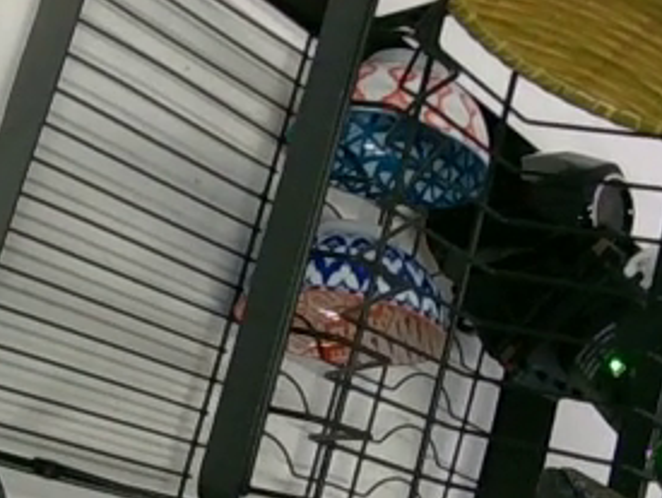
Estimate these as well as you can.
Input: the spot at column 99, row 417 further than 80cm from cam
Output: nope
Input: Can you tell me whether the spot at column 566, row 289 or the spot at column 51, row 359 is closer to the camera?
Output: the spot at column 51, row 359
Input: am i right that the spot at column 446, row 436 is further from camera than the spot at column 364, row 123
Output: yep
Input: What's the camera depth reading for the spot at column 205, row 39?
Output: 52.7cm
